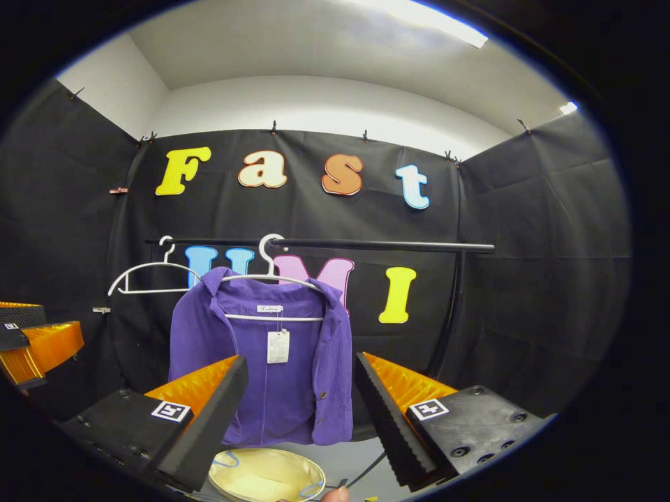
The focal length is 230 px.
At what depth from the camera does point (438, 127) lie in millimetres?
1279

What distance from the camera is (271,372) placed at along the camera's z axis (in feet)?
1.45

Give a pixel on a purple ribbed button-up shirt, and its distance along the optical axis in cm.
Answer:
[263, 362], 43.3 cm

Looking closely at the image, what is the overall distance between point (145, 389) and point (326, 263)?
1.29 metres

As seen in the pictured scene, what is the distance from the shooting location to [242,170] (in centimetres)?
94.6

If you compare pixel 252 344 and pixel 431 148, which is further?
pixel 431 148

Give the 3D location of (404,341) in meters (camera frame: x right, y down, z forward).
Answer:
(0.367, 0.507, 1.011)

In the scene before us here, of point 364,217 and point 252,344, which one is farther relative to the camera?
point 364,217

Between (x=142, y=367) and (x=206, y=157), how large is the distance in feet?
4.29

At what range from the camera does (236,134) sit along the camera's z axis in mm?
959

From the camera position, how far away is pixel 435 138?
1243 mm

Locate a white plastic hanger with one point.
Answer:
(270, 276)

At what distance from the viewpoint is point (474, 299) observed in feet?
3.17

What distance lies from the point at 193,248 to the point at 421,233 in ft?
3.57

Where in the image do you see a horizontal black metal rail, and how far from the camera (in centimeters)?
(381,246), 39.1 centimeters

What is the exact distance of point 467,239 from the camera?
1.08m

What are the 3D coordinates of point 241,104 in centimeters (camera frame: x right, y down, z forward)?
(-52.9, -106.1, 102.4)

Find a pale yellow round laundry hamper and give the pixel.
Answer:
[263,477]

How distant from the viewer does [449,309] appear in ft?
3.55

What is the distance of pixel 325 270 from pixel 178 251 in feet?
2.21

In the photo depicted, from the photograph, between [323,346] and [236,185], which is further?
[236,185]
